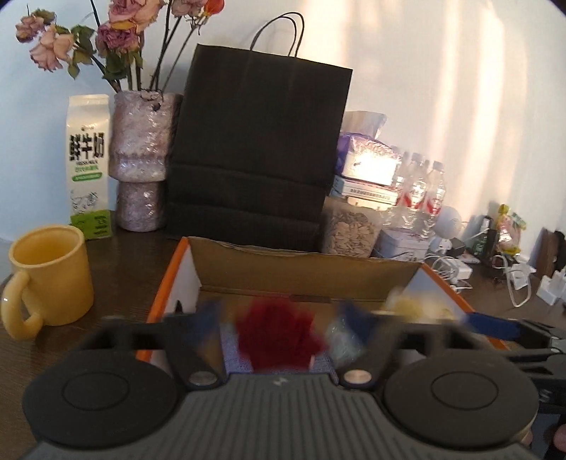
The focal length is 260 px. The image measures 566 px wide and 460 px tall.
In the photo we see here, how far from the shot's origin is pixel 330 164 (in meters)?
0.407

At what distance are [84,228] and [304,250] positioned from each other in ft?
1.265

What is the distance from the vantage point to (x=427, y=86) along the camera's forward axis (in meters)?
0.476

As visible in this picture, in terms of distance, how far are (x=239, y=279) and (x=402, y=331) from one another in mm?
258

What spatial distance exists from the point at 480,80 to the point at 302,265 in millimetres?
706

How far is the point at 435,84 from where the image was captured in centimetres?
47.3

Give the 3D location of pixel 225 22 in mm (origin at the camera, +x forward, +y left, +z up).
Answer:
(384, 110, 420)

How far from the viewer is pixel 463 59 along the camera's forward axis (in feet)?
1.455

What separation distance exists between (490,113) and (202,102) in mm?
747

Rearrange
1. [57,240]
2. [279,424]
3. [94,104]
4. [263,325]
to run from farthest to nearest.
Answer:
[94,104] > [57,240] > [263,325] > [279,424]

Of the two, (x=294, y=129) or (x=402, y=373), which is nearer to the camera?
(x=402, y=373)

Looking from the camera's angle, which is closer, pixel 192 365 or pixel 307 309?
pixel 192 365

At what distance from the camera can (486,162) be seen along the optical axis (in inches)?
22.49

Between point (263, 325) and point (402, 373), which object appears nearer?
point (402, 373)

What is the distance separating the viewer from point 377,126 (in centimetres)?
38.6

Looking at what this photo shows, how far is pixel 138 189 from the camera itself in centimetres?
40.0

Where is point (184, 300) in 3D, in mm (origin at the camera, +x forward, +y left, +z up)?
(244, 96, -63)

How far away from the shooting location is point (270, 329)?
0.410 feet

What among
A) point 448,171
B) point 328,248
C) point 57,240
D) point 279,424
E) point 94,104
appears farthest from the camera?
point 448,171

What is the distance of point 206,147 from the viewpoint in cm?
38.7

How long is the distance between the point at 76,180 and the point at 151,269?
7.47 inches

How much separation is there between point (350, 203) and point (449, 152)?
373mm

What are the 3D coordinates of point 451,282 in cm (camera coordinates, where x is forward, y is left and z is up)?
(46.7, -35.9, -9.8)
